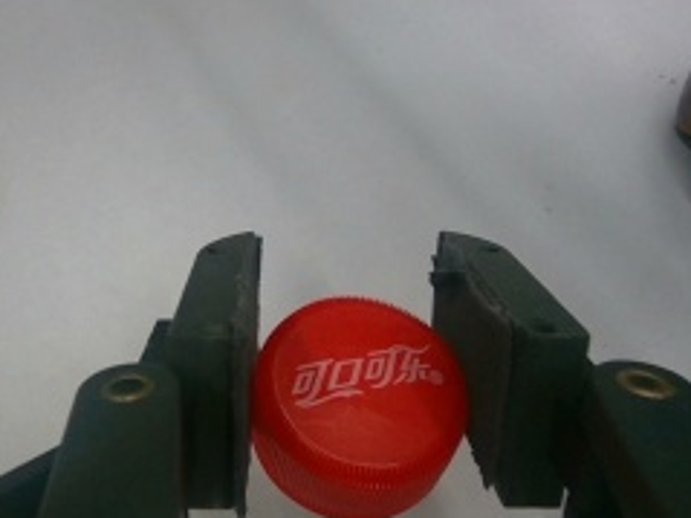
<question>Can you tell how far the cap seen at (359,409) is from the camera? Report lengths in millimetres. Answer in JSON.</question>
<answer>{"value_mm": 81}</answer>
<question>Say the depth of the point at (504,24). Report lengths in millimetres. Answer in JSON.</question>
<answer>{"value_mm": 168}</answer>
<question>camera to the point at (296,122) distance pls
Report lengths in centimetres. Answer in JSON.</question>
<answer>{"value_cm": 15.5}</answer>
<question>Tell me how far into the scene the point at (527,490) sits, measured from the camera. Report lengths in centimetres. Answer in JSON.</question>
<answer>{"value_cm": 8.2}</answer>
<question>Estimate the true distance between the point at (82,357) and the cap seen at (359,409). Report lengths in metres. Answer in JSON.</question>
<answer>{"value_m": 0.074}</answer>
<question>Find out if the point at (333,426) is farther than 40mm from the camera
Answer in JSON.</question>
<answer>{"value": true}</answer>
